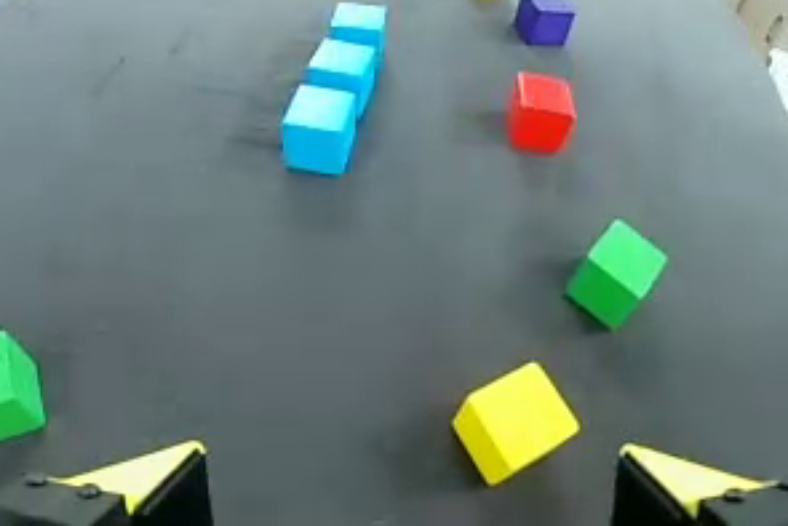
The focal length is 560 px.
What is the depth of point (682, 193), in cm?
30.3
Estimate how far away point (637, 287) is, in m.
0.223
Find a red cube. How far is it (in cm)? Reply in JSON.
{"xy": [540, 102], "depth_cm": 28.4}
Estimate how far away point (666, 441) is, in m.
0.213
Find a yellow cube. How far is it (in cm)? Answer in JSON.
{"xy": [511, 423], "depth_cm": 18.2}
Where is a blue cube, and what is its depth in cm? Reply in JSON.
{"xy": [316, 124], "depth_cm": 25.5}
